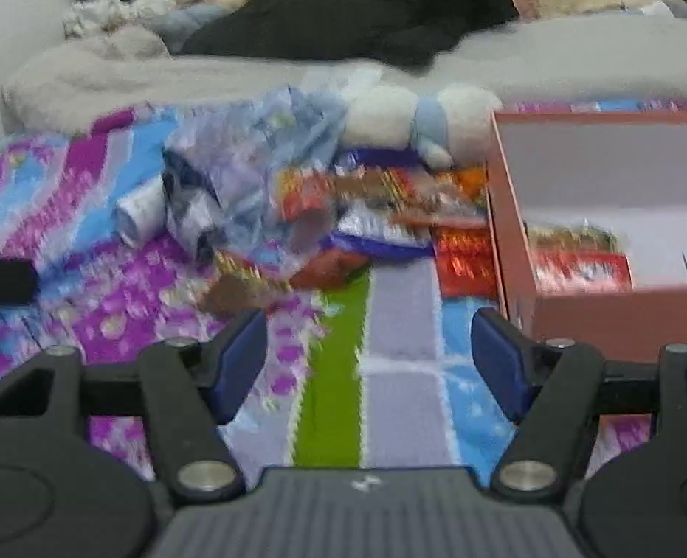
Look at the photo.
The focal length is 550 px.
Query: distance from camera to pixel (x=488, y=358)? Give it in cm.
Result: 11.5 centimeters.
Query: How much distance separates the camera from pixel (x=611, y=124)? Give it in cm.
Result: 50.5 centimeters.
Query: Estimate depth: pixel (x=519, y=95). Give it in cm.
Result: 71.8 centimeters.
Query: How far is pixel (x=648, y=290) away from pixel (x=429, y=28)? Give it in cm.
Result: 82.4 centimeters.
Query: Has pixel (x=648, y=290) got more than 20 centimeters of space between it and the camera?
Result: Yes.
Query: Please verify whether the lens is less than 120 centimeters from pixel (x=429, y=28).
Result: Yes.
